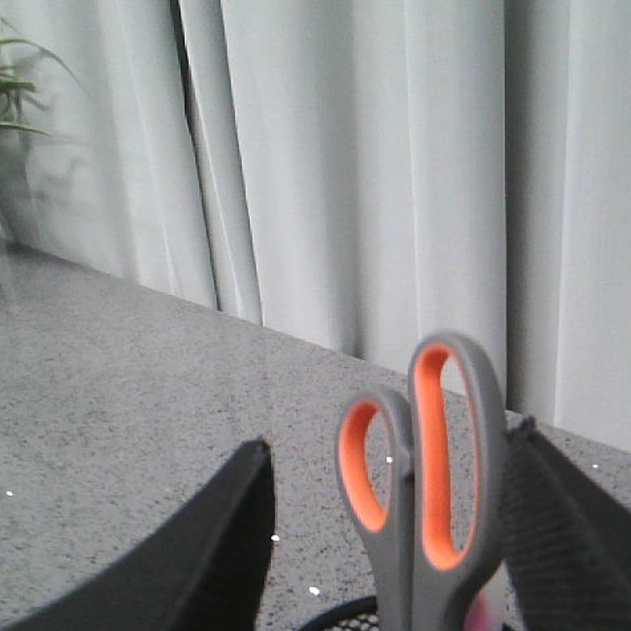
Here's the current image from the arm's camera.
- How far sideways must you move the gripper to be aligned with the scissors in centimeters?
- About 1.0 centimeters to the right.
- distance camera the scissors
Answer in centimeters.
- Estimated at 17.9 centimeters.
